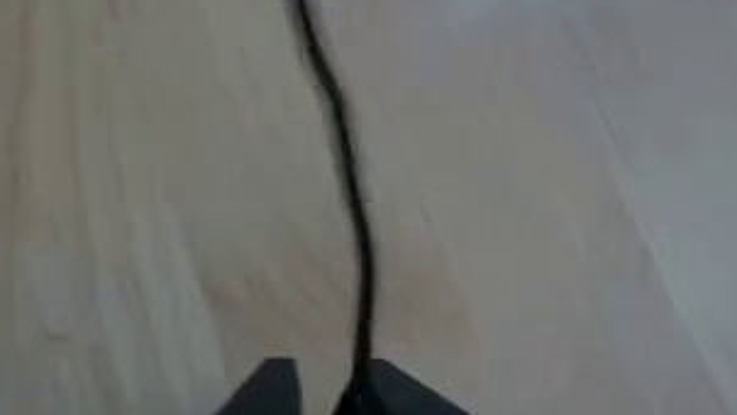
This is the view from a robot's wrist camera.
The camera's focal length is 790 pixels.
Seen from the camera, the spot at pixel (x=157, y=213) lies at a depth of 12.8 cm.
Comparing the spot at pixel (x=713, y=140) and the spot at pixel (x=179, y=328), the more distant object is the spot at pixel (x=713, y=140).
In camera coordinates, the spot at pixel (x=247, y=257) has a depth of 13.1 cm.
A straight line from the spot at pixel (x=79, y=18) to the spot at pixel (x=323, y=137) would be 4.9 cm long.
